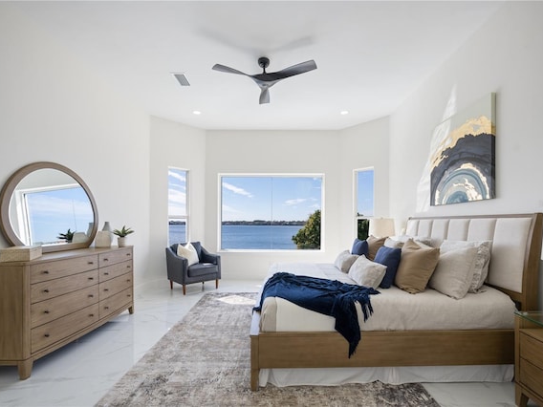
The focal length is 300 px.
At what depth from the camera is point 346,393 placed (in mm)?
2164

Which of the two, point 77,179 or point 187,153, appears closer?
point 77,179

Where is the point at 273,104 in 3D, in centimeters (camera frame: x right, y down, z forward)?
(3, -154, 469)

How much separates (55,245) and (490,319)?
396 cm

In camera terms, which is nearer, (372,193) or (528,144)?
(528,144)

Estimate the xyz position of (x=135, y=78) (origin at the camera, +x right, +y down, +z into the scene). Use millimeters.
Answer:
(-1753, -1603, 3836)

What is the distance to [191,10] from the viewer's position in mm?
2590

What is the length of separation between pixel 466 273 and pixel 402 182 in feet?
7.85

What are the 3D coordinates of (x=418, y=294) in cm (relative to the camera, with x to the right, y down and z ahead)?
(118, 73, 244)

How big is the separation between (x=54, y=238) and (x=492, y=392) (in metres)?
4.05

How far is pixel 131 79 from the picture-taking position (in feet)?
12.7

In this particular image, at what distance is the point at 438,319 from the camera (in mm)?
2271

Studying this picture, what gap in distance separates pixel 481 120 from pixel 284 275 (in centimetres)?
234

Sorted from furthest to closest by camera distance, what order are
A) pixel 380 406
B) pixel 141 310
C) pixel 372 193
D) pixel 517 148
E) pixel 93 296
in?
pixel 372 193
pixel 141 310
pixel 93 296
pixel 517 148
pixel 380 406

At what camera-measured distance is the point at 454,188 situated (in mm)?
3163

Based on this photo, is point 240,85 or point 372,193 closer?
point 240,85

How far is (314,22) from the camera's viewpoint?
275 cm

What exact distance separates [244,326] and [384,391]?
5.55 ft

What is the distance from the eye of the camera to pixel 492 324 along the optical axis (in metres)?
2.29

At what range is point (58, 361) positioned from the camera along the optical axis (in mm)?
2602

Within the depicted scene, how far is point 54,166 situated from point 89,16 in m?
1.49

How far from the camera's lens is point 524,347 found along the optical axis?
1.96 metres

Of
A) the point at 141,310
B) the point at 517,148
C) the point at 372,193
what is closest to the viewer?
the point at 517,148
